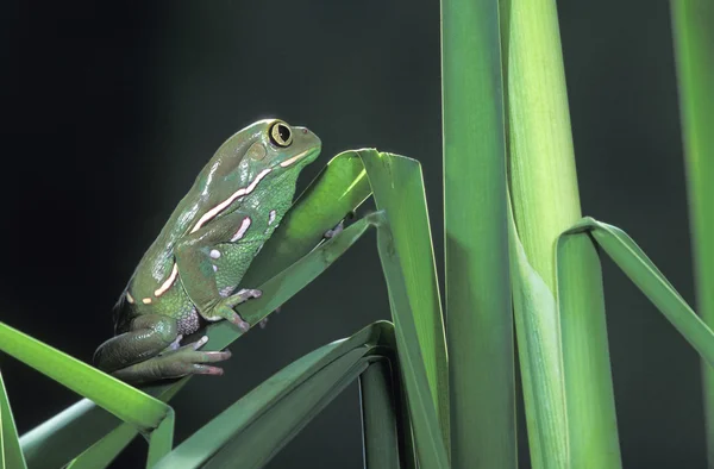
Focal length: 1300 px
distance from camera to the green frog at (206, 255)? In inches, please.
Roughly 12 inches from the viewpoint.
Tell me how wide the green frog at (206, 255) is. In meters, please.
0.03 meters wide.
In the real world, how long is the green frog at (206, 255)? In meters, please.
Approximately 0.07 meters.
